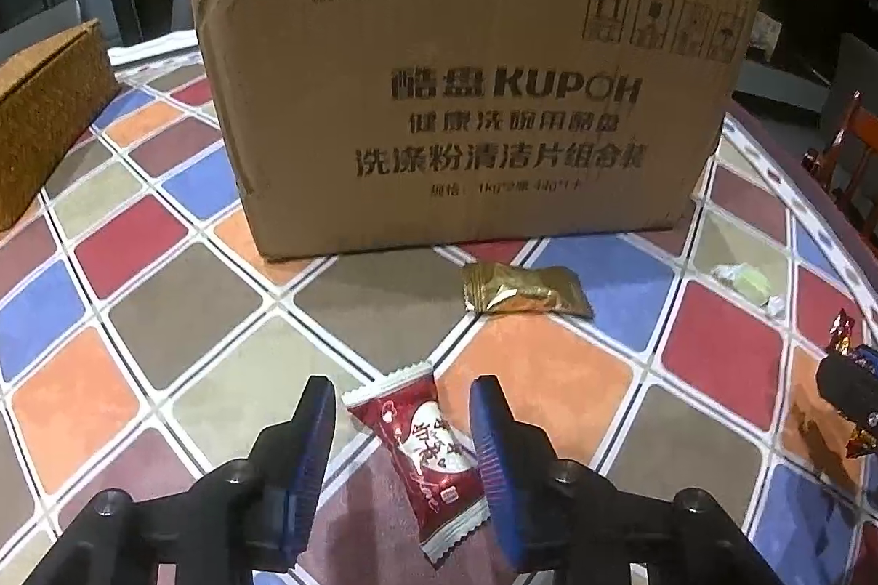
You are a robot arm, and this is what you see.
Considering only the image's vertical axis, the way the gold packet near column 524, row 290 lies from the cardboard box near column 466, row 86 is down.
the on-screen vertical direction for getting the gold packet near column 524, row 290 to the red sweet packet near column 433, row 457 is down
